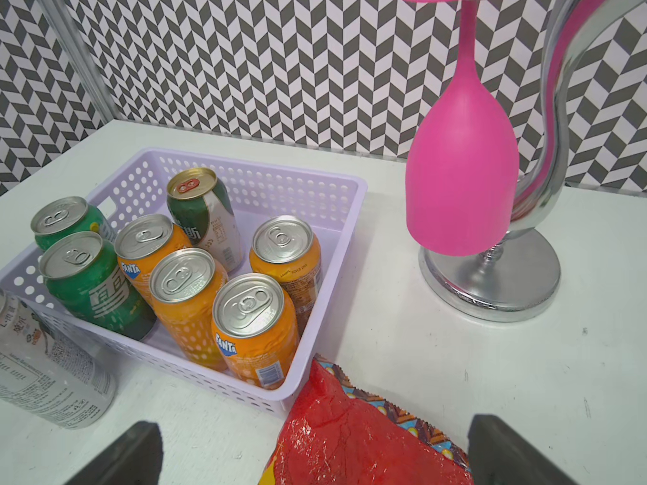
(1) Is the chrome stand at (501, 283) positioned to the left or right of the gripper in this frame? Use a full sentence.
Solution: Measured against the claw, the chrome stand at (501, 283) lies right.
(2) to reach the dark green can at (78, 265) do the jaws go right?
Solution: no
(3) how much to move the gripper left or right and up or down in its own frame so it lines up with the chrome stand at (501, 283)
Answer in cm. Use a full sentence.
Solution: To center the chrome stand at (501, 283) on the tool axis, the gripper moves 21.6 cm right and 9.8 cm down.
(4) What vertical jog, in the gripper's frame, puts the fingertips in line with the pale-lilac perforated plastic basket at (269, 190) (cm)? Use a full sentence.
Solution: The up/down offset of the pale-lilac perforated plastic basket at (269, 190) from the tool axis, in the tool frame, is 4.1 cm down.
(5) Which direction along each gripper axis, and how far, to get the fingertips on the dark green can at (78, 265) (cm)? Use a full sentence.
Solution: In the end effector's own frame, reaching the dark green can at (78, 265) takes a move of 19.4 cm left, 5.6 cm down and 18.3 cm forward.
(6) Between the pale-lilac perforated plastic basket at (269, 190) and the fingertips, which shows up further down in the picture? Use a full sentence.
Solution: The fingertips are further down in the picture.
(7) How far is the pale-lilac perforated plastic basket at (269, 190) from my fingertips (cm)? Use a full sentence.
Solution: Measured from the fingertips, the pale-lilac perforated plastic basket at (269, 190) is 34.5 cm away.
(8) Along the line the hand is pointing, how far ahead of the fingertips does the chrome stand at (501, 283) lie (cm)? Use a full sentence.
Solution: The remaining forward travel before the fingers are even with the chrome stand at (501, 283) is 22.4 cm.
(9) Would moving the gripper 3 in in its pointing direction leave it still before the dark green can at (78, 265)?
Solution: yes
